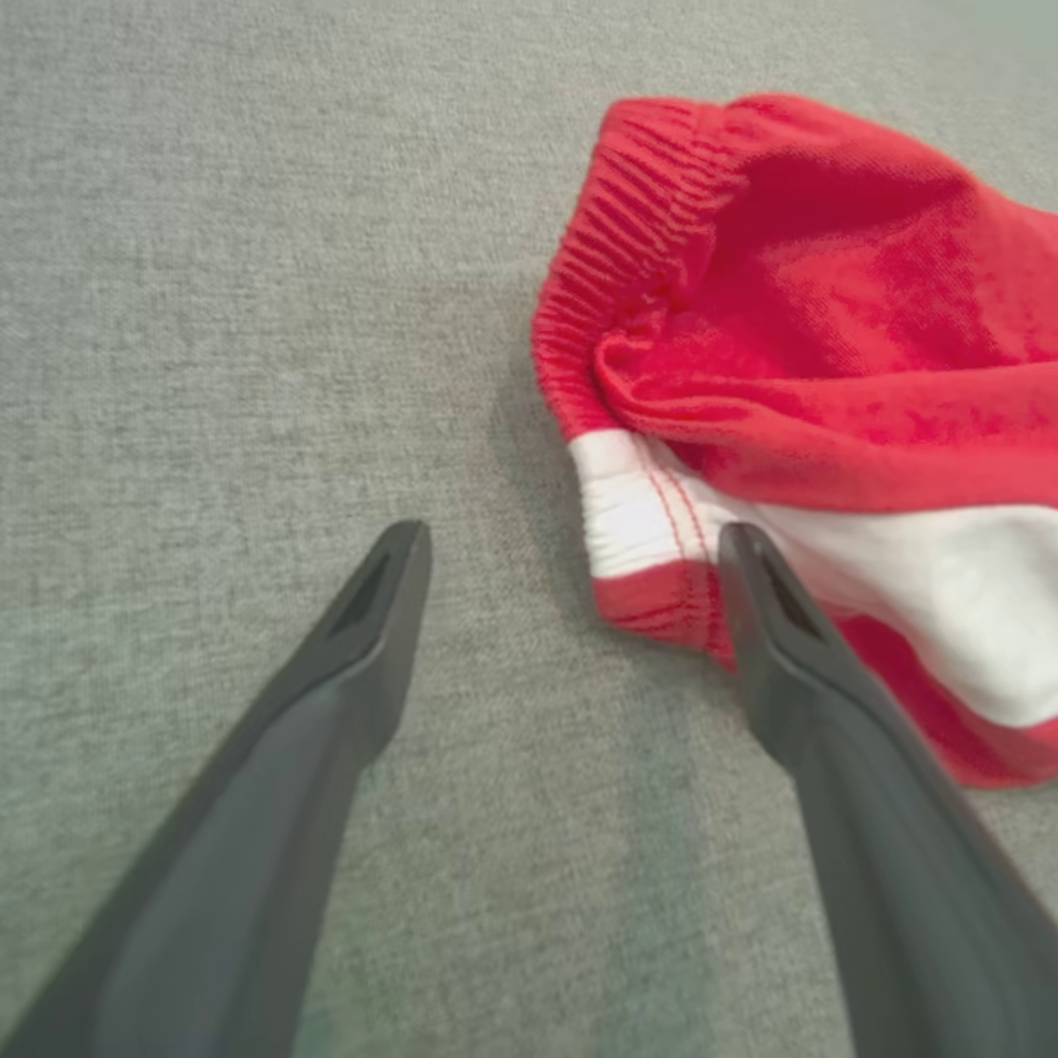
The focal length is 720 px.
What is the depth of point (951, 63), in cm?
28.2
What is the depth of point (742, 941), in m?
0.102
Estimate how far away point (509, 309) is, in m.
0.136
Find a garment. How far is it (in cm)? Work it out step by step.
Location: (935, 398)
Endpoints: (1011, 202), (1020, 787)
Apparent size = sqrt((1020 - 1011)^2 + (787 - 202)^2) = 585 px
Actual size ≈ 10.0 cm
Depth = focal length * actual size / apparent size = 720 * 10.0 / 585 = 12.3 cm
